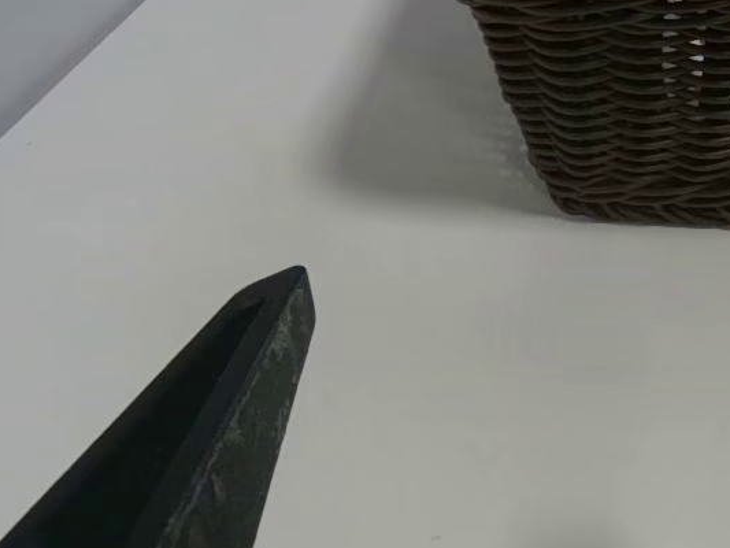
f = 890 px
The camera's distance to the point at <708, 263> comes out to 11.8 in.
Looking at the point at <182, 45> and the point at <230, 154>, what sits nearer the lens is the point at <230, 154>.
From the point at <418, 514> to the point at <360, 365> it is 2.4 in.
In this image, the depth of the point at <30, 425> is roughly 11.5 in.
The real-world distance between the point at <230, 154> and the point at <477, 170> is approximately 4.2 in.
